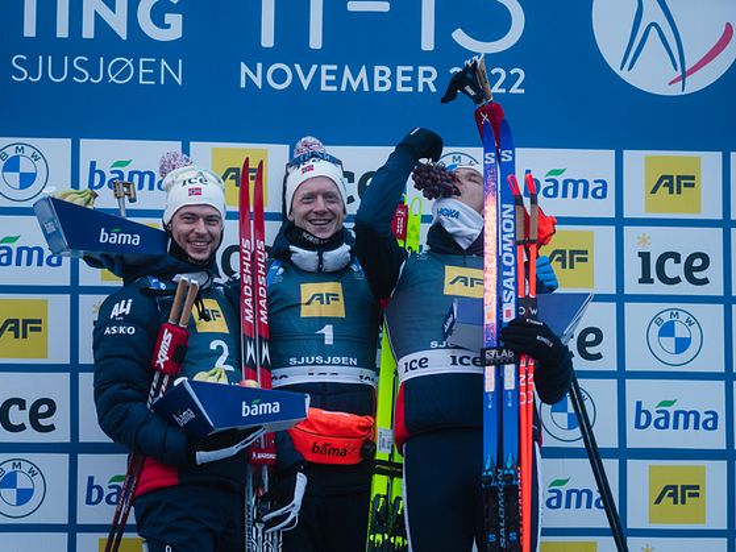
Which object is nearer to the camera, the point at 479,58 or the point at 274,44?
the point at 479,58

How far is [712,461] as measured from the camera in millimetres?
10967

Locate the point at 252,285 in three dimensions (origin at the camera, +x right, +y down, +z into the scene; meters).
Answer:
(-0.43, 0.03, 9.30)

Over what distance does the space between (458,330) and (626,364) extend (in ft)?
7.55

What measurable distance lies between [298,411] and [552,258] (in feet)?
8.80

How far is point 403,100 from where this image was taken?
1087cm

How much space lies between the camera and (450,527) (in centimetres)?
863

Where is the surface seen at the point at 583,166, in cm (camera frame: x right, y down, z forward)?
(94, -47, 1095)

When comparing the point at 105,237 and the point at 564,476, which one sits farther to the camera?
the point at 564,476

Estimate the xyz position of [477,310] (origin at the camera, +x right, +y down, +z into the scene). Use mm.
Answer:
(379, 119, 8743)

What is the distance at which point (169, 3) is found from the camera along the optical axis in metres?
10.8

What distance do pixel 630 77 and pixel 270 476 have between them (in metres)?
2.84

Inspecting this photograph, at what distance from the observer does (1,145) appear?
10.6m

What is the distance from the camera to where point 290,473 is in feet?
29.7

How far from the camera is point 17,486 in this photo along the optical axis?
34.6ft

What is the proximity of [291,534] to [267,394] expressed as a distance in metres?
1.02

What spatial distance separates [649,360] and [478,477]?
7.98 feet

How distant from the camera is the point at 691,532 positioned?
11.0 m

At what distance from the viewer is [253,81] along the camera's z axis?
10.8m

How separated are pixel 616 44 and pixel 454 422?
288cm
